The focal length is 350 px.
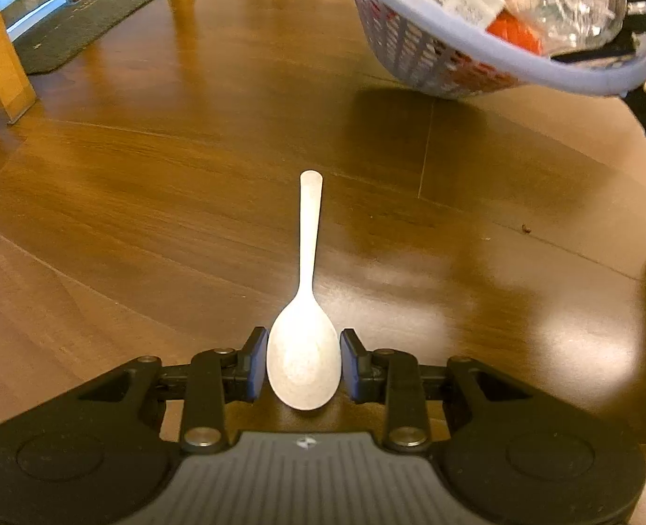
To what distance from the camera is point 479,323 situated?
0.197 meters

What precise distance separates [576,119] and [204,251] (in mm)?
427

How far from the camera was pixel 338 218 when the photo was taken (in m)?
0.228

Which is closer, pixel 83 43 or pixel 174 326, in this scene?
pixel 174 326

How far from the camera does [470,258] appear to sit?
218 mm

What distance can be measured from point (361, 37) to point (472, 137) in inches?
7.70

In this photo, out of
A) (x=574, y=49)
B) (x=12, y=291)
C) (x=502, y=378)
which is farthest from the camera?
(x=12, y=291)

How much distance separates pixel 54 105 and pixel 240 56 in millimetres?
237

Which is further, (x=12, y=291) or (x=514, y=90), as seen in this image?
(x=514, y=90)

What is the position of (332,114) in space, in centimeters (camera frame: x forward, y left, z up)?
(27.8, -0.9, 12.4)

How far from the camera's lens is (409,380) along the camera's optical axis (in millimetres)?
86

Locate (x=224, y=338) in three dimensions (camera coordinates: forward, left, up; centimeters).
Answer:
(18.9, 5.5, -4.3)

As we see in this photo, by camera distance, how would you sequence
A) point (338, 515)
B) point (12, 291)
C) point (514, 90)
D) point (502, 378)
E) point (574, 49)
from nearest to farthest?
point (338, 515) < point (502, 378) < point (574, 49) < point (12, 291) < point (514, 90)

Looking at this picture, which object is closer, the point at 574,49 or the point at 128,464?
the point at 128,464

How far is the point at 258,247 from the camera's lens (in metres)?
0.216

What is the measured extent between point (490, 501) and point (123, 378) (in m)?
0.089

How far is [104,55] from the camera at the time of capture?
1.136 ft

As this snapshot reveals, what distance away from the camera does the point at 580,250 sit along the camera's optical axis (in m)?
0.225

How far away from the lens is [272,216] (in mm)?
227

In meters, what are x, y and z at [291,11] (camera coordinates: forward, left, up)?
(0.392, 0.039, 0.344)

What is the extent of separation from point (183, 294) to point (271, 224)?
0.071 m

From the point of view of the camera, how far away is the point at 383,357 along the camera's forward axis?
0.106 metres

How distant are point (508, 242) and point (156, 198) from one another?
10.06 inches
